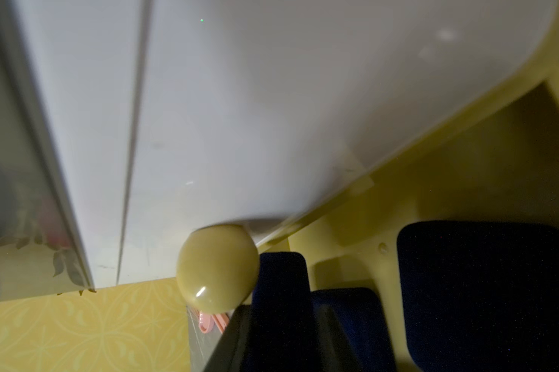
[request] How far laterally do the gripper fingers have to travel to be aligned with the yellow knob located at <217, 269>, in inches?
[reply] left 0.8 in
